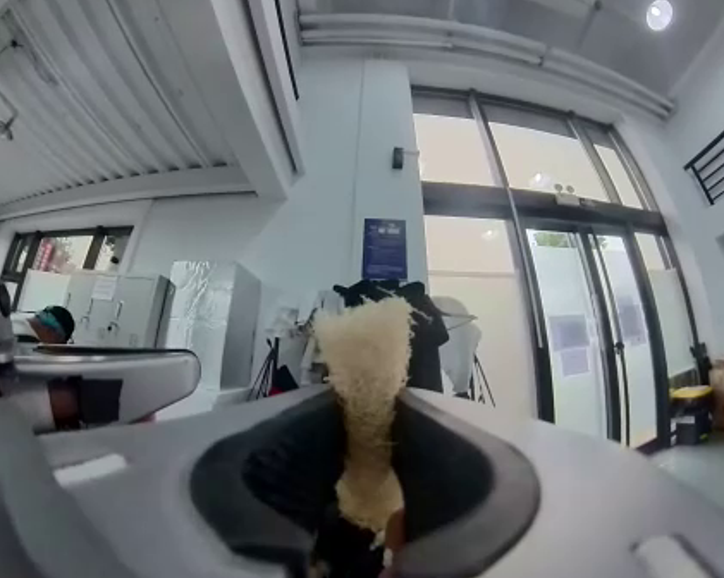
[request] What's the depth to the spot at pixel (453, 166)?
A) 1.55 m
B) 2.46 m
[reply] B
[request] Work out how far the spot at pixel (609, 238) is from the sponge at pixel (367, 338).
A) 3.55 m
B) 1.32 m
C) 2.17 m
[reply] A
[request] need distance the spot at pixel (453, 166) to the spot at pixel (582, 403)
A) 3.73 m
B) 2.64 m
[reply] B
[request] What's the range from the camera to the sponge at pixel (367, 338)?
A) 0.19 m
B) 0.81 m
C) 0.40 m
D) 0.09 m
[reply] D
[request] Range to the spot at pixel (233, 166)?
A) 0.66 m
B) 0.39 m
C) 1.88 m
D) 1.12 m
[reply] C
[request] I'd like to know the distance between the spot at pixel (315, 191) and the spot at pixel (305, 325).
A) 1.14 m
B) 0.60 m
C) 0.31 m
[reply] A
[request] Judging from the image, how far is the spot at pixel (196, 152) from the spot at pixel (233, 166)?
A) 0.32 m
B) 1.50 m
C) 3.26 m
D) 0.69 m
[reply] A
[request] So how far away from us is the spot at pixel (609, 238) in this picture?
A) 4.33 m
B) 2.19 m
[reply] B
